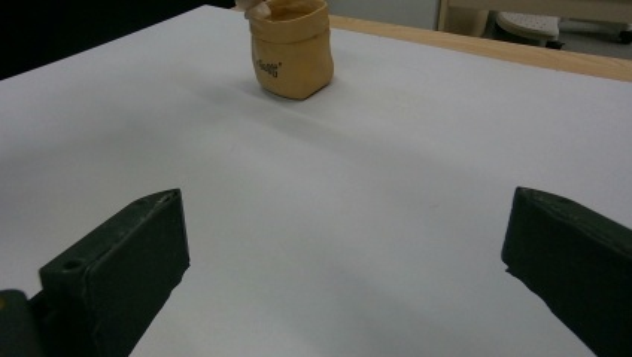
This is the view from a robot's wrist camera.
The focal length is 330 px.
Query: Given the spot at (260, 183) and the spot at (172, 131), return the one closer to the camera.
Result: spot at (260, 183)
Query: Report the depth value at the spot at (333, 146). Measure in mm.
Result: 265
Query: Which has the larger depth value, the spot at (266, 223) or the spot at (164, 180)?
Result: spot at (164, 180)
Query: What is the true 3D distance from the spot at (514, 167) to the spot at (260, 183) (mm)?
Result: 182
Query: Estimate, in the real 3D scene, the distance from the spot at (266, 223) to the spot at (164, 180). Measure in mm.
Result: 103
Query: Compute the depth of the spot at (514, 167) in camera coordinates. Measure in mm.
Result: 225
